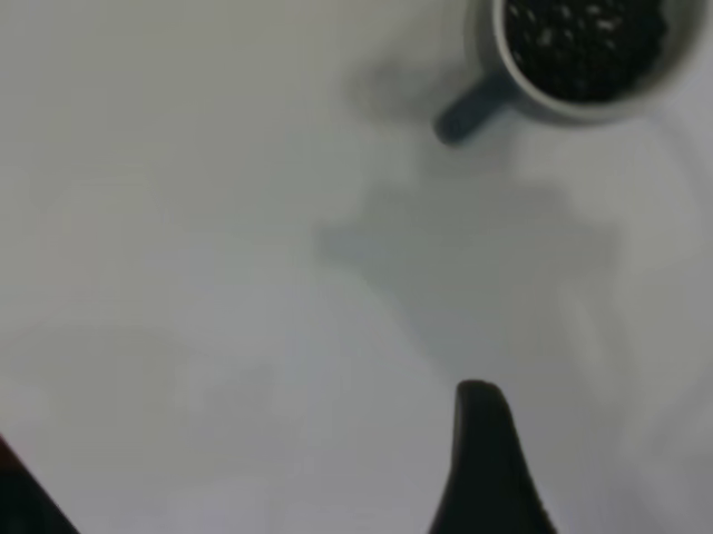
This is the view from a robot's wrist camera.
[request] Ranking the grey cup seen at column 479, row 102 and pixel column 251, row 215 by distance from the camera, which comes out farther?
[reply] Pixel column 251, row 215.
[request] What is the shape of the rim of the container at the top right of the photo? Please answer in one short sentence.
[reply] The rim is round.
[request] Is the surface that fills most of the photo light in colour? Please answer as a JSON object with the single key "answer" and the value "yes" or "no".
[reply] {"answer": "yes"}
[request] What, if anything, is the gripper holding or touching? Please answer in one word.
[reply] Nothing
